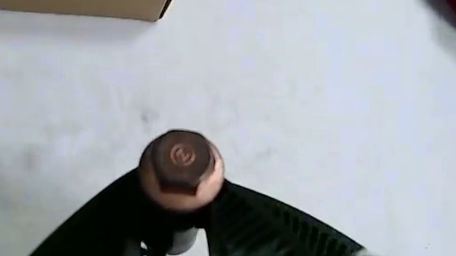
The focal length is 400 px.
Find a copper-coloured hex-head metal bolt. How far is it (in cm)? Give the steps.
Position in the image: (181, 167)
Opposite edges: (152, 142), (211, 200)
Apparent size = √((211 − 152)² + (200 − 142)²) = 83 px
Actual size ≈ 2.3 cm
Distance from the camera = focal length × actual size / apparent size = 400 × 2.3 / 83 = 11.1 cm
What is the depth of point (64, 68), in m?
0.264
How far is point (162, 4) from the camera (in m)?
0.284
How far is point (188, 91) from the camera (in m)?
0.293
